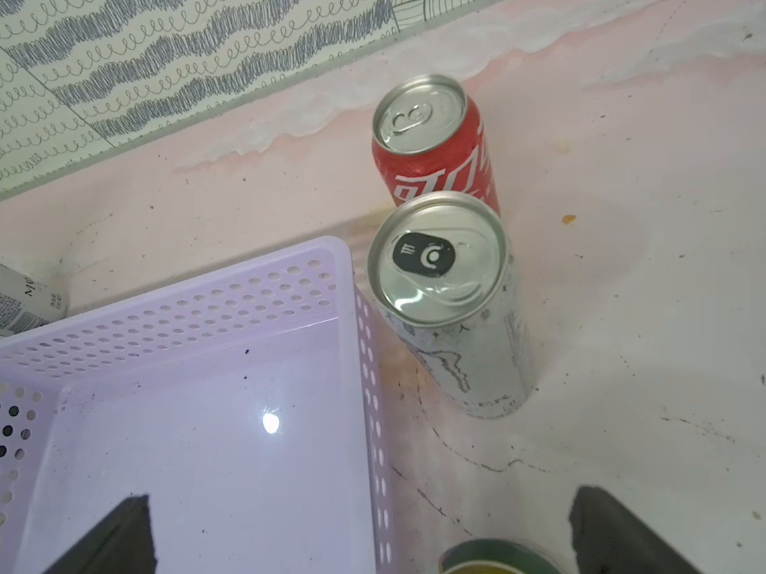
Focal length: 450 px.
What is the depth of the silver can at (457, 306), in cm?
16.2
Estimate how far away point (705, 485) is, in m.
0.224
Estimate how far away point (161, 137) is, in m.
0.558
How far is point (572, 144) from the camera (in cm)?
33.9
